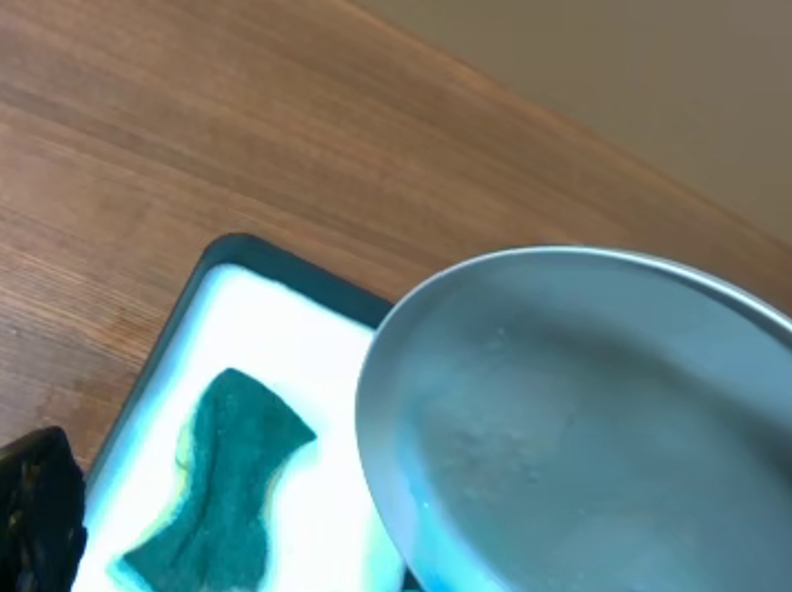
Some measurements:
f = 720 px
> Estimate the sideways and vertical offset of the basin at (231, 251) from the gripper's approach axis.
0.134 metres to the left / 0.152 metres down
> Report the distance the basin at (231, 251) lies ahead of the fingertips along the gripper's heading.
~0.328 metres
